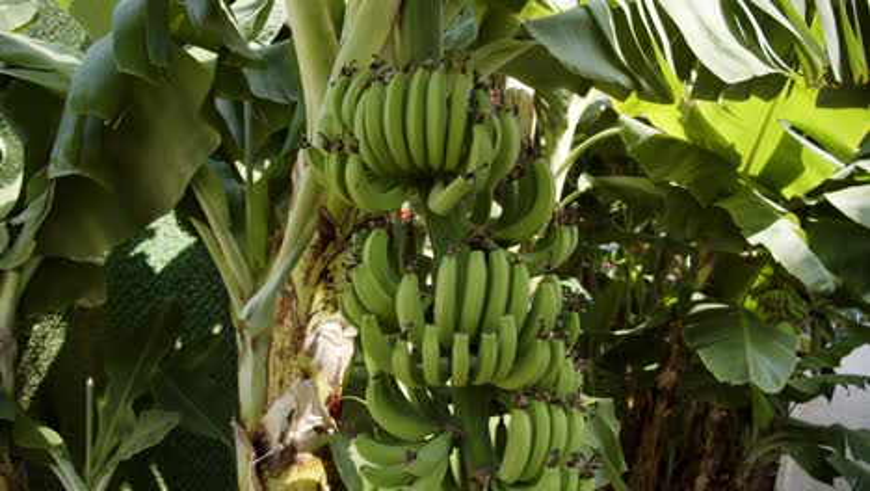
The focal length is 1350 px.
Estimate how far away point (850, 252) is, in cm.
302.7
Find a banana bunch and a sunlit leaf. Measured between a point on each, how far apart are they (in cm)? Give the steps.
Banana bunch: pixel (411, 138), depth ~ 203.9 cm
Sunlit leaf: pixel (742, 346), depth ~ 301.7 cm
Gap in the image plane ~ 82.2 cm
Depth gap = 301.7 - 203.9 = 97.8 cm
Straight-line distance = sqrt(gap in the image plane**2 + depth gap**2) = sqrt(82.2**2 + 97.8**2) = 127.8 cm
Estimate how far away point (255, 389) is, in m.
2.526
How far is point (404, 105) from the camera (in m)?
2.056
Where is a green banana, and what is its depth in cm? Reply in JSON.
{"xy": [435, 119], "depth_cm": 201.7}
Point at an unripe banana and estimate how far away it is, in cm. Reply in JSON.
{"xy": [417, 119], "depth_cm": 202.6}
